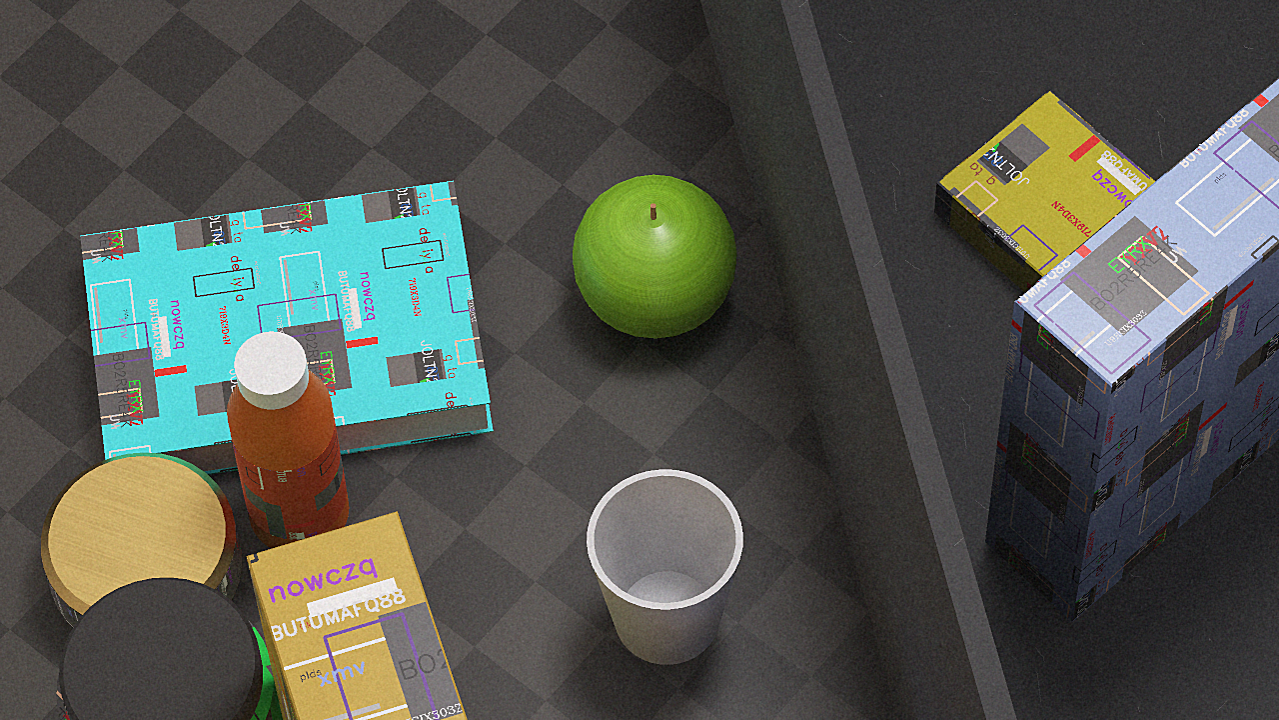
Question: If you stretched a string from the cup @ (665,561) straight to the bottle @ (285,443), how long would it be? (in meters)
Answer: About 0.18 metres.

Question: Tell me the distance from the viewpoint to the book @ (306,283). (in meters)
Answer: About 1.89 metres.

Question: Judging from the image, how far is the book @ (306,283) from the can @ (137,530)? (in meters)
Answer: About 0.14 metres.

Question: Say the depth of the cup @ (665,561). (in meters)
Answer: About 1.84 metres.

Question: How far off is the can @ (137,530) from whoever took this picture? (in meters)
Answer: About 1.82 metres.

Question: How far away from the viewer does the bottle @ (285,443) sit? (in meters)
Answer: About 1.77 metres.

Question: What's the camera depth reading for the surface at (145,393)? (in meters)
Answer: About 1.86 metres.

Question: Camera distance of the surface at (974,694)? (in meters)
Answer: About 1.59 metres.

